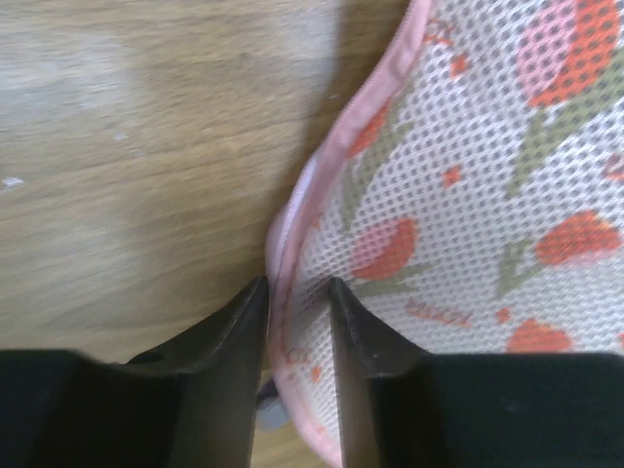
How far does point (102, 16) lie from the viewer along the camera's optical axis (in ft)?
0.362

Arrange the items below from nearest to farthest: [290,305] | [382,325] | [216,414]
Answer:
1. [216,414]
2. [382,325]
3. [290,305]

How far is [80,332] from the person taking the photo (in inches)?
5.70

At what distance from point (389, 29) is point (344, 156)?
0.049 m

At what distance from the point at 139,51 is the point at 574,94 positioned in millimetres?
133

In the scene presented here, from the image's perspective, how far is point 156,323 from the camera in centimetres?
15.2

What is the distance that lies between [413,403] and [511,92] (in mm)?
110

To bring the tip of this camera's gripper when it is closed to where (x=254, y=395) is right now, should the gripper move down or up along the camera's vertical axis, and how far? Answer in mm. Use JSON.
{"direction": "down", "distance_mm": 31}

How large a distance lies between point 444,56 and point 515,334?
10.3 centimetres

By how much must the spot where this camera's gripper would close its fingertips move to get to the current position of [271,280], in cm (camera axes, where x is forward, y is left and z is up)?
(-0.3, 1.0, 0.3)

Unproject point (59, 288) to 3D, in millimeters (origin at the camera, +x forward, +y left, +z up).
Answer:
(136, 92, -18)

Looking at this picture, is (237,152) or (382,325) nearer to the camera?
(382,325)

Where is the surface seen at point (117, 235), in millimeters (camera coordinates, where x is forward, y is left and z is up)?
(135, 70, 1)

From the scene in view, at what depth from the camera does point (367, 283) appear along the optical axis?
0.143 m

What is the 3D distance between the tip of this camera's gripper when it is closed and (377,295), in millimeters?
31

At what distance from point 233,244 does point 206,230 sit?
0.012 meters

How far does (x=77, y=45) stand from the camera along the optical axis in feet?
0.365

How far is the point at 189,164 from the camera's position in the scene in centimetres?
13.3

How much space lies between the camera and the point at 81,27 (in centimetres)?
11.0

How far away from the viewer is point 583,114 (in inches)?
4.50

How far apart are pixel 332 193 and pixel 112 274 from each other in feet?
0.283

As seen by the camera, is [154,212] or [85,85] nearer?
[85,85]

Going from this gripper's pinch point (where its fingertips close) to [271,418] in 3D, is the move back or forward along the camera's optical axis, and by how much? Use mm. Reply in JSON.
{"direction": "forward", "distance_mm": 24}

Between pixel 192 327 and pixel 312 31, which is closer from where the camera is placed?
pixel 192 327

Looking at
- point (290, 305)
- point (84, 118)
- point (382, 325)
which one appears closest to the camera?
point (382, 325)

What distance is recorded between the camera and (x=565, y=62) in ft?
0.367

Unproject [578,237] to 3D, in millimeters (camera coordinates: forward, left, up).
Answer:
(126, -88, 0)
